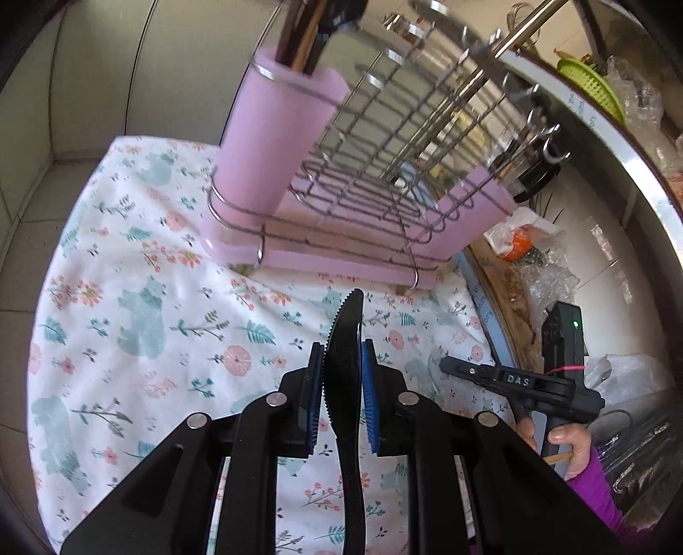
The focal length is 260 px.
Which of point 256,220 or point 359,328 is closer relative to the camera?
point 359,328

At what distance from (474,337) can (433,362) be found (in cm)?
9.4

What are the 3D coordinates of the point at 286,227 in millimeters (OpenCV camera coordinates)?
(-47, -47, 219)

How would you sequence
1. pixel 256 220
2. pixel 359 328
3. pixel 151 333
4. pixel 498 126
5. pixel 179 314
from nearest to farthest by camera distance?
1. pixel 359 328
2. pixel 151 333
3. pixel 179 314
4. pixel 256 220
5. pixel 498 126

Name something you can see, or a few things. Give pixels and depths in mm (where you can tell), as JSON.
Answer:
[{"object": "green basket", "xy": [593, 83]}, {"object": "wire utensil rack", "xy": [384, 141]}, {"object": "purple sleeve", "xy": [593, 483]}, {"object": "black serrated plastic knife", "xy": [347, 318], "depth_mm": 130}]

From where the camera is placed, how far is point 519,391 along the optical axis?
0.184 m

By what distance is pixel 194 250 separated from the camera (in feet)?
0.643

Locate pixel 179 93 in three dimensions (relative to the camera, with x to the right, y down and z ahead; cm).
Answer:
(-53.8, -62.8, 57.6)

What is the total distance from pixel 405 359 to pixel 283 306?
0.449 feet

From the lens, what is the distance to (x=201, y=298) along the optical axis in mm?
185

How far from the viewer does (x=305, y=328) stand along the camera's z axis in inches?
8.66

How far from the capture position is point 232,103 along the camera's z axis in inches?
27.57

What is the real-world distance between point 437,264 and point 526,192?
458 millimetres

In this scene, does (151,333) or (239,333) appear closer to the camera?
(151,333)

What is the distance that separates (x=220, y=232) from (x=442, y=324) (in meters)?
0.276

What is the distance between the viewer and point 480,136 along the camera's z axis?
0.460 m

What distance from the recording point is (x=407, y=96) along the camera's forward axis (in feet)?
2.794

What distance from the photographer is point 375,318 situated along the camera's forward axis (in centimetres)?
26.7
